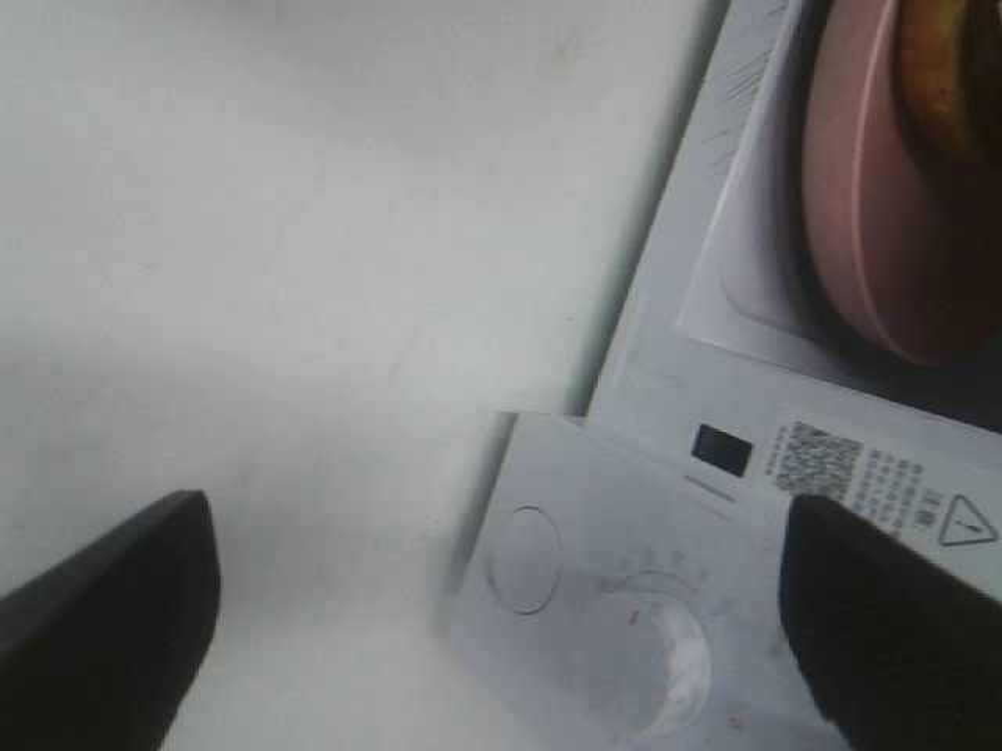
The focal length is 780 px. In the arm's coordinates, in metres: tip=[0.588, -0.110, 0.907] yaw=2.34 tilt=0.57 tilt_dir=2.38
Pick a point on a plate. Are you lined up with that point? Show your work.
Plate: at (877, 205)
Going straight down, the gripper lands at: (226, 306)
Offset right in the image: about 0.249 m
Offset up in the image: about 0.019 m
Image right, in the arm's axes = (cos(yaw), sin(yaw)) = (cos(2.34), sin(2.34)) = (-0.696, 0.718)
Image up, in the arm's axes = (-sin(yaw), cos(yaw)) = (-0.718, -0.696)
Move = offset right * image right + offset up * image up = 0.249 * (-0.696, 0.718) + 0.019 * (-0.718, -0.696) = (-0.187, 0.166) m
Goal = tip + move = (0.588, -0.110) + (-0.187, 0.166) = (0.401, 0.056) m
Distance to move = sqrt((-0.187)^2 + 0.166^2) = 0.250 m
Lined up (within 0.02 m)? 0.250 >= 0.02, so no
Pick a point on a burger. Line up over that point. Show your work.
Burger: at (955, 80)
Going straight down, the gripper lands at: (226, 306)
Offset right in the image: about 0.249 m
Offset up in the image: about 0.068 m
Image right, in the arm's axes = (cos(yaw), sin(yaw)) = (cos(2.34), sin(2.34)) = (-0.696, 0.718)
Image up, in the arm's axes = (-sin(yaw), cos(yaw)) = (-0.718, -0.696)
Move = offset right * image right + offset up * image up = 0.249 * (-0.696, 0.718) + 0.068 * (-0.718, -0.696) = (-0.222, 0.131) m
Goal = tip + move = (0.588, -0.110) + (-0.222, 0.131) = (0.366, 0.021) m
Distance to move = sqrt((-0.222)^2 + 0.131^2) = 0.258 m
Lined up before moving (within 0.02 m)? 0.258 >= 0.02, so no
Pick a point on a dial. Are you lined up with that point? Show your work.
Dial: at (658, 648)
Going straight down, the gripper lands at: (226, 306)
Offset right in the image: about 0.074 m
Offset up in the image: about -0.076 m
Image right, in the arm's axes = (cos(yaw), sin(yaw)) = (cos(2.34), sin(2.34)) = (-0.696, 0.718)
Image up, in the arm's axes = (-sin(yaw), cos(yaw)) = (-0.718, -0.696)
Move = offset right * image right + offset up * image up = 0.074 * (-0.696, 0.718) + (-0.076) * (-0.718, -0.696) = (0.003, 0.106) m
Goal = tip + move = (0.588, -0.110) + (0.003, 0.106) = (0.591, -0.004) m
Distance to move = sqrt(0.003^2 + 0.106^2) = 0.106 m
Lined up (within 0.02 m)? 0.106 >= 0.02, so no
